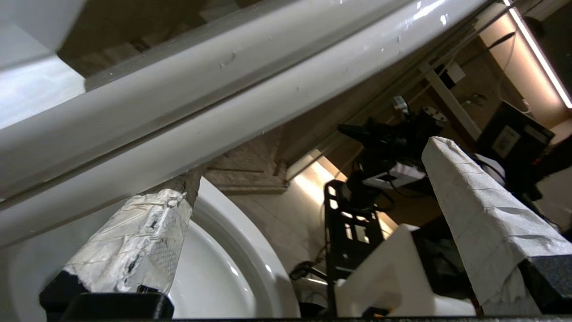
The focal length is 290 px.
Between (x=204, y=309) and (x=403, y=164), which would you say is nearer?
(x=204, y=309)

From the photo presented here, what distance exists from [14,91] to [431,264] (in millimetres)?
573

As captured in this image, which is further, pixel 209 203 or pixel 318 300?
pixel 318 300

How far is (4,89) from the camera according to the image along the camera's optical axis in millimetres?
363

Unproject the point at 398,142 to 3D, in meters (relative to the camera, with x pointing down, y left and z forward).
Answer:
(-0.046, -0.234, 0.621)

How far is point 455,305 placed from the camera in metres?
0.332

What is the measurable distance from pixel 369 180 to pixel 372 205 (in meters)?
0.086

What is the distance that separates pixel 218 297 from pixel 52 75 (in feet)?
1.470

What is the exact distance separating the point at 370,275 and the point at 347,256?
5.40 inches

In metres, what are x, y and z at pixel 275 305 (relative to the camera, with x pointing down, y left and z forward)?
(0.247, 0.025, 0.504)

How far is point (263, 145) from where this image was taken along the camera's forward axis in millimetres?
1536

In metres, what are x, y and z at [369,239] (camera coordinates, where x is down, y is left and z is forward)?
(0.181, -0.193, 0.694)

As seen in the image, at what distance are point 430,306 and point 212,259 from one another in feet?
1.218

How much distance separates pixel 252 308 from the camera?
1.736ft

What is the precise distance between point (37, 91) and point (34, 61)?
66mm

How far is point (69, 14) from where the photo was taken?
1.322 feet

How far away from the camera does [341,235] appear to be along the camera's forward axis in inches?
26.00

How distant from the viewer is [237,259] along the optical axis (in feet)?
1.789

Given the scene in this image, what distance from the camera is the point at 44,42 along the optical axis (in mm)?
405

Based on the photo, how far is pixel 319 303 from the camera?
2.311 ft
